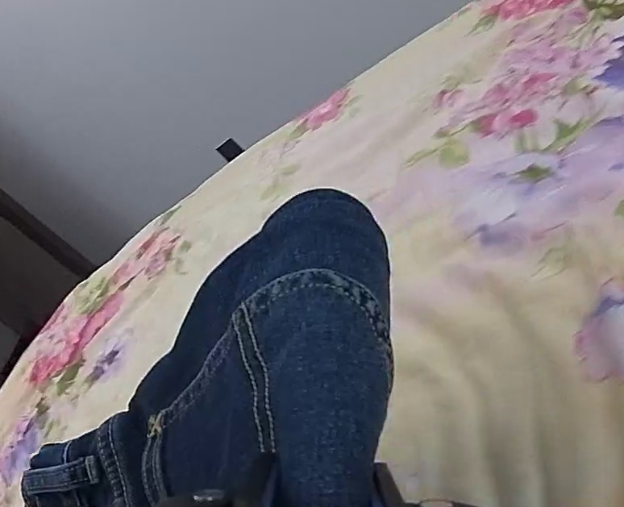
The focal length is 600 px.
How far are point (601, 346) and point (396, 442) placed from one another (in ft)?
0.417

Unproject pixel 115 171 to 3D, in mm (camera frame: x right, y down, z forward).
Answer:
(-800, -350, 2378)

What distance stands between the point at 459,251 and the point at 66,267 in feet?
7.272

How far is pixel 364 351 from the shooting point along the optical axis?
14.2 cm

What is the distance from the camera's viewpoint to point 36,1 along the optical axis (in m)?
1.861

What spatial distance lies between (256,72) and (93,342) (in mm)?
1364

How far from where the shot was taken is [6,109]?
2.230 metres

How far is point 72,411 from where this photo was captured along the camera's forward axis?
0.670 metres

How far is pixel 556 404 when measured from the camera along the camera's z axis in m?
0.258

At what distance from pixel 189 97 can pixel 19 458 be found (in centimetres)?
158.1

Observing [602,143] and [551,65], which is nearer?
[602,143]

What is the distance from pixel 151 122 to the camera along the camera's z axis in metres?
2.163

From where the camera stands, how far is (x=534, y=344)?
0.950 feet

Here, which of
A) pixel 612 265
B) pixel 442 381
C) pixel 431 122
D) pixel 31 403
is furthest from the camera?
pixel 31 403

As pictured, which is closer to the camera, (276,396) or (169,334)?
(276,396)

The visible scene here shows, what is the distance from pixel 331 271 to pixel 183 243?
0.639 m

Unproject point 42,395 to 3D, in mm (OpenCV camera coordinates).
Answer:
(-402, 201, 816)

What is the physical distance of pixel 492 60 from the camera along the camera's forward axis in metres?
0.500

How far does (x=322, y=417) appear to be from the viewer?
0.427ft

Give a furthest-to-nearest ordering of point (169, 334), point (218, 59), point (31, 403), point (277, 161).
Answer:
1. point (218, 59)
2. point (31, 403)
3. point (277, 161)
4. point (169, 334)

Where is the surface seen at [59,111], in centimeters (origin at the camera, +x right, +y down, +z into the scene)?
(-99.0, -58.2, 220.1)

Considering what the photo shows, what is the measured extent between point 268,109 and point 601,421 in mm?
1897

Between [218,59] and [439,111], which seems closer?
[439,111]
